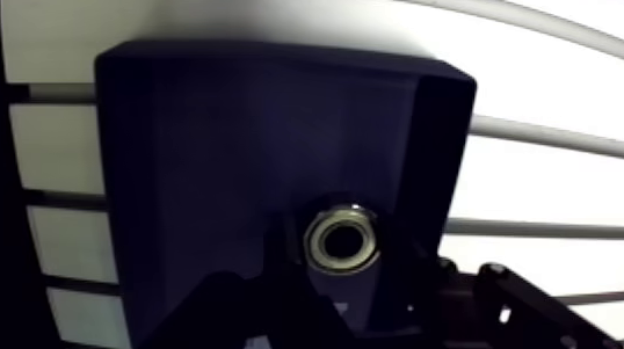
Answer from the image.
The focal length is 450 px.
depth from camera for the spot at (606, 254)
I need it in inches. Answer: 8.9
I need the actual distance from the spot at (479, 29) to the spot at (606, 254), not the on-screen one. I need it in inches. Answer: 6.5
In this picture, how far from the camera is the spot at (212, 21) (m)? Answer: 0.154
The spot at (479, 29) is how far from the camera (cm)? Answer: 16.4
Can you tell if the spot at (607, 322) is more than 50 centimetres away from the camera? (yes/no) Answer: no
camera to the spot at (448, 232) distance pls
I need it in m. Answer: 0.207
